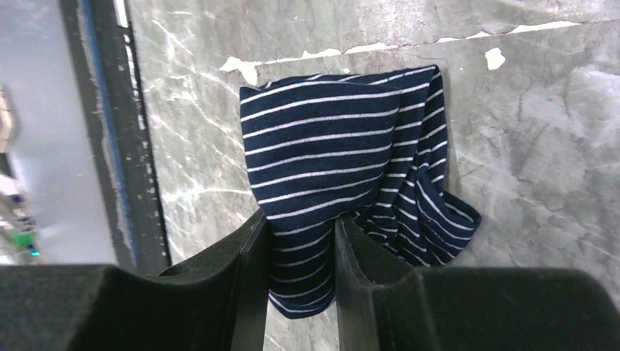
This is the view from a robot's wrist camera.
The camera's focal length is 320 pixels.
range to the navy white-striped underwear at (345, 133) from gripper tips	5.1 cm
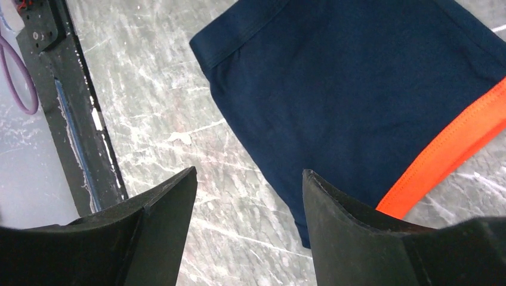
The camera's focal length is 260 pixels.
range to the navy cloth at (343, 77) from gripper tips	10.7 cm
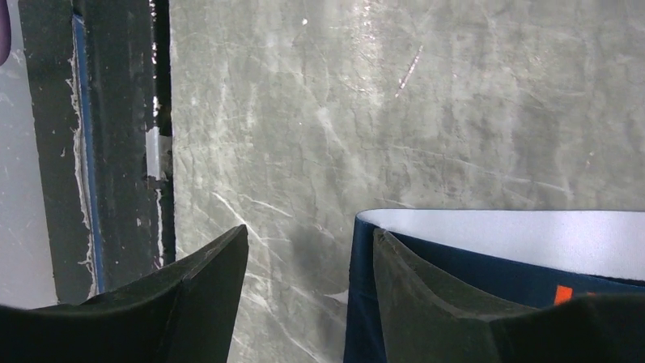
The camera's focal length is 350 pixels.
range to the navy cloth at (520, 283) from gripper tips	8.4 cm
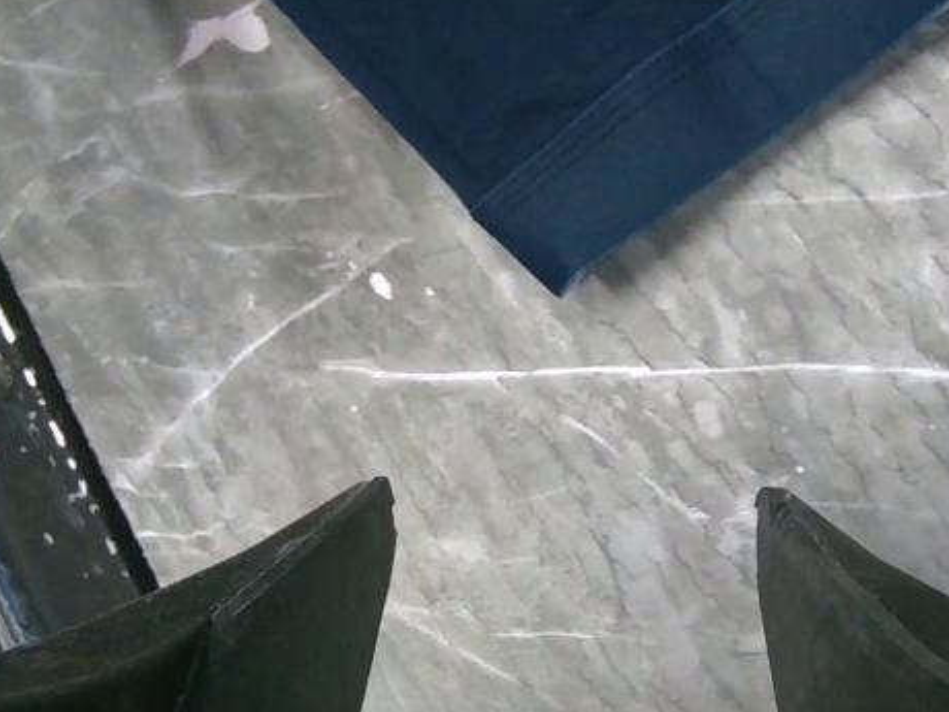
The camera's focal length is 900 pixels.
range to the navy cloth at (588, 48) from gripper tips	11.9 cm
